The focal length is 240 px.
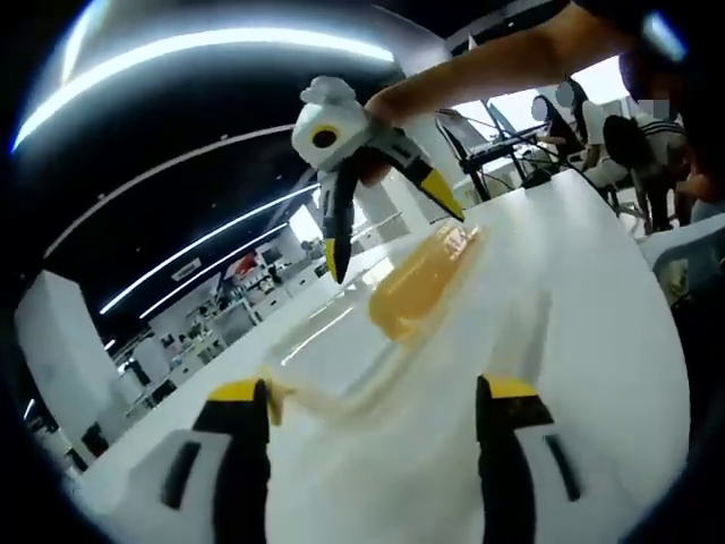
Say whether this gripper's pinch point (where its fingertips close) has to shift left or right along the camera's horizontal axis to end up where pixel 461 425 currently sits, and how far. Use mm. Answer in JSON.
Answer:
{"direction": "right", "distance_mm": 57}

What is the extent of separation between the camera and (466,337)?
0.608 feet

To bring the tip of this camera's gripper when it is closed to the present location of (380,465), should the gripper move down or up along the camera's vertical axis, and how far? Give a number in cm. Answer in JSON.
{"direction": "down", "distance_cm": 6.7}

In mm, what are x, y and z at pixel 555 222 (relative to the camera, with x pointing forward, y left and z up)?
(254, -264, 68)

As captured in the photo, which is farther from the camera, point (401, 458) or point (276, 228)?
point (276, 228)

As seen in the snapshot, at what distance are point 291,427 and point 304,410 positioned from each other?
0.079 feet

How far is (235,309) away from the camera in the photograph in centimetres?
192.1

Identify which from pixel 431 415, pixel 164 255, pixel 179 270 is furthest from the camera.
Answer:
pixel 179 270

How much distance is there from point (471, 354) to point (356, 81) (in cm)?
403.1

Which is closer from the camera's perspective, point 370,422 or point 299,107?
point 370,422

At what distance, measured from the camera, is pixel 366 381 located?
0.208 meters

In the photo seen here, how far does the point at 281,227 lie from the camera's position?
5544mm

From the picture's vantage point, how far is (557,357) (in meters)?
0.104

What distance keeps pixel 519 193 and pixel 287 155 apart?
4.274 m

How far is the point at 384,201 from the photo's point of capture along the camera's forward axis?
4.489 m

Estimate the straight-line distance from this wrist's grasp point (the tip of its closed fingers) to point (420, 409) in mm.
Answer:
60

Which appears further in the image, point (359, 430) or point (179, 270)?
point (179, 270)

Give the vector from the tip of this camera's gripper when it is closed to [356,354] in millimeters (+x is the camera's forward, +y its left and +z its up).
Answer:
(144, 11, -47)

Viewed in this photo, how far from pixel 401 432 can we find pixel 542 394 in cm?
9.0

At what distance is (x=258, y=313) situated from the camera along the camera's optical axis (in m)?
2.194

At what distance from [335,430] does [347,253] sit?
17.1 cm

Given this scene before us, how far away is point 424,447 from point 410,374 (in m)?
0.077

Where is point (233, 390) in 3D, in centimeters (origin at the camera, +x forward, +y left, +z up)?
(8.3, 5.8, -5.2)

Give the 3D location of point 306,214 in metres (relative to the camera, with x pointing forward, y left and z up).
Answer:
(5.470, 1.468, 1.346)

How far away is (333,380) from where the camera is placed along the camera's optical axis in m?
0.239

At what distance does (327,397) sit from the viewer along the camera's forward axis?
214 millimetres

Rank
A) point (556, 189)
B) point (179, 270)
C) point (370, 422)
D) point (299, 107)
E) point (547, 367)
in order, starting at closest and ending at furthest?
1. point (547, 367)
2. point (370, 422)
3. point (556, 189)
4. point (299, 107)
5. point (179, 270)
